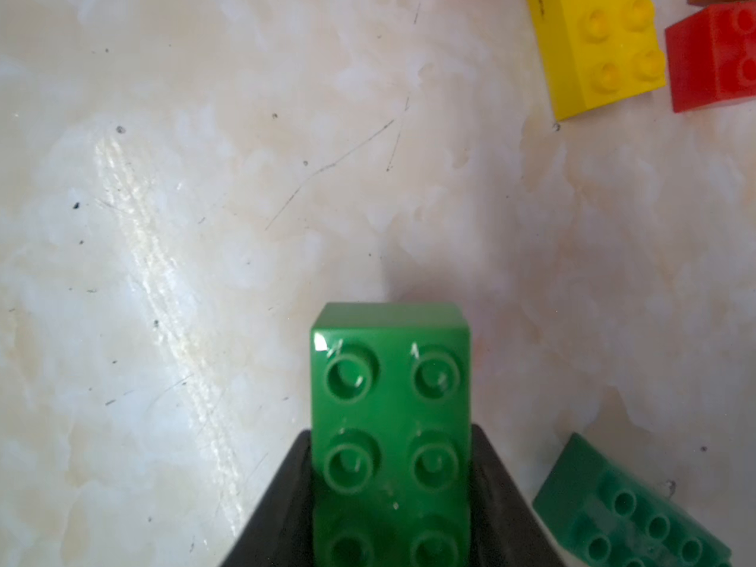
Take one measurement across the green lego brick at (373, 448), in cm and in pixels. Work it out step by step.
Physical size ≈ 3.1 cm
Opposite edges: (312, 448), (470, 448)
Size in the image = 470 − 312 = 158 px
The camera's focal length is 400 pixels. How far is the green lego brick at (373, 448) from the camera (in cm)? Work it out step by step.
Depth = focal length × physical size / size in the image = 400 × 3.1 / 158 = 7.8 cm
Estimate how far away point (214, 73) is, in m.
0.131
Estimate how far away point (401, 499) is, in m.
0.076
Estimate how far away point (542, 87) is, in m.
0.151
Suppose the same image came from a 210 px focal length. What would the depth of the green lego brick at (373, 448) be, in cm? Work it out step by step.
Depth = focal length × physical size / size in the image = 210 × 3.1 / 158 = 4.1 cm
